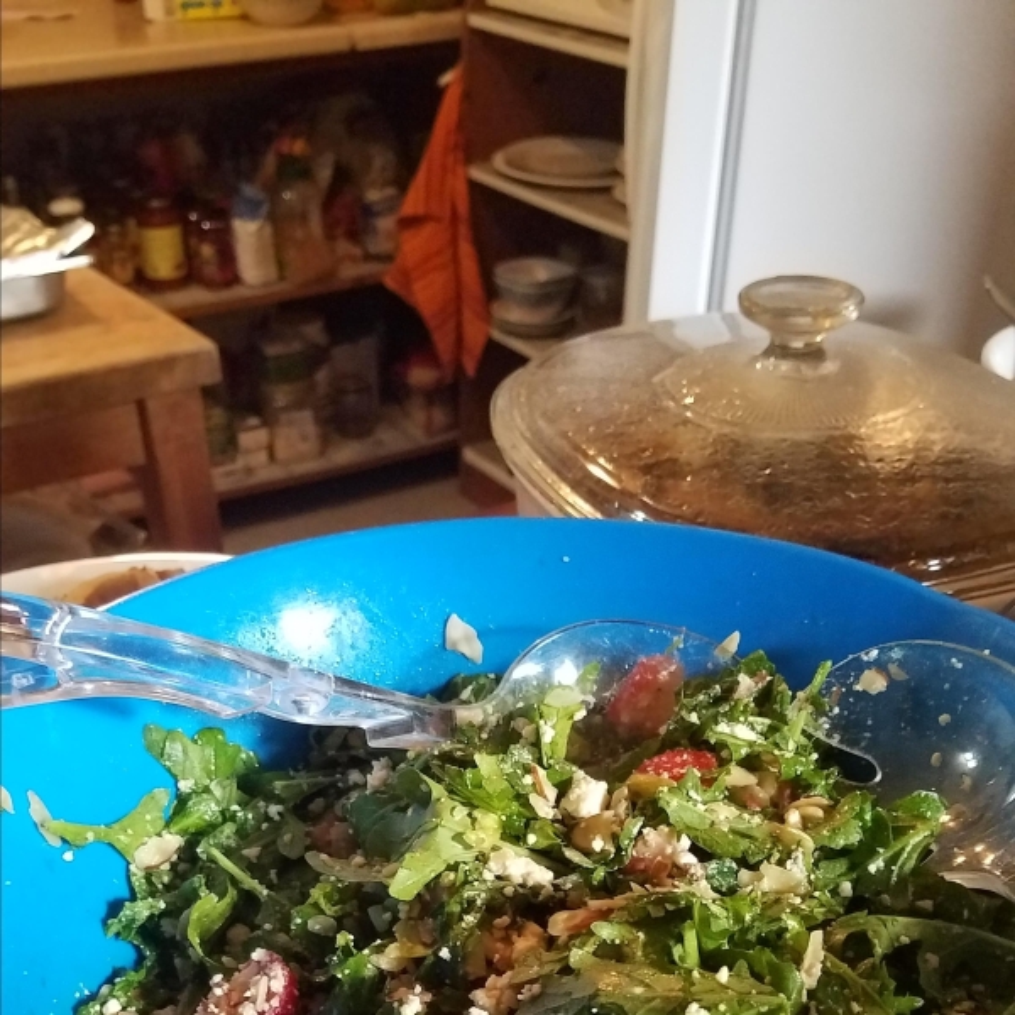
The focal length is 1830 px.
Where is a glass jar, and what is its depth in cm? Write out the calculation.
Pixel: (290, 400)
Endpoints: (281, 337), (298, 460)
Span in pixels = sqrt((298 - 281)**2 + (460 - 337)**2) = 124 px
Real span ~ 25.1 cm
Depth = focal length * real span / span in pixels = 1830 * 25.1 / 124 = 370.4 cm
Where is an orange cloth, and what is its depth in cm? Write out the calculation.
Pixel: (442, 244)
Endpoints: (449, 376), (455, 68)
Span in pixels = sqrt((455 - 449)**2 + (376 - 68)**2) = 308 px
Real span ~ 58.9 cm
Depth = focal length * real span / span in pixels = 1830 * 58.9 / 308 = 350.0 cm
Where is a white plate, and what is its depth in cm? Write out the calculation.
Pixel: (560, 161)
Endpoints: (493, 159), (614, 163)
Span in pixels = sqrt((614 - 493)**2 + (163 - 159)**2) = 121 px
Real span ~ 22.7 cm
Depth = focal length * real span / span in pixels = 1830 * 22.7 / 121 = 343.3 cm
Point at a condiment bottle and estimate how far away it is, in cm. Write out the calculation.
Pixel: (300, 222)
Endpoints: (288, 153), (307, 281)
Span in pixels = sqrt((307 - 288)**2 + (281 - 153)**2) = 129 px
Real span ~ 25.2 cm
Depth = focal length * real span / span in pixels = 1830 * 25.2 / 129 = 357.5 cm
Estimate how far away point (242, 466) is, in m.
3.686
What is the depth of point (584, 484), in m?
1.997
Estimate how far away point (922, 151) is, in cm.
223.2
